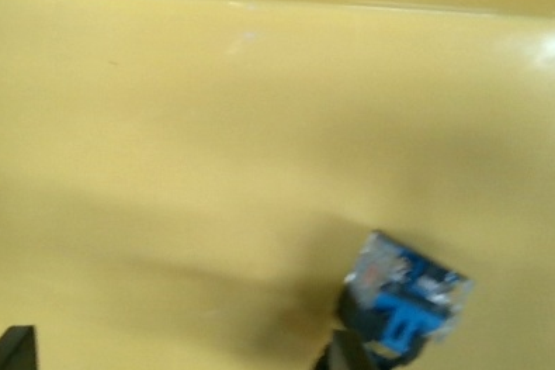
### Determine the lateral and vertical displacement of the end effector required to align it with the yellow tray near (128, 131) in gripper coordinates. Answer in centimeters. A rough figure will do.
3 centimeters left and 6 centimeters up

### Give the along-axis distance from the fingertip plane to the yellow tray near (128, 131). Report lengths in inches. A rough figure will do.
2 inches

